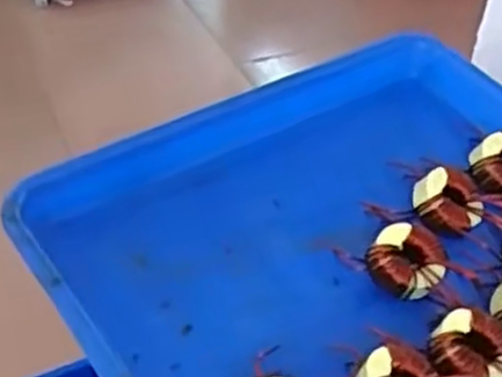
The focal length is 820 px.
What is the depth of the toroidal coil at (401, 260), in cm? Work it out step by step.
Edges: (364, 260), (447, 260)
Actual size ≈ 4.5 cm
Size in pixels = 447 - 364 = 83 px
Distance = focal length * actual size / size in pixels = 820 * 4.5 / 83 = 44.5 cm
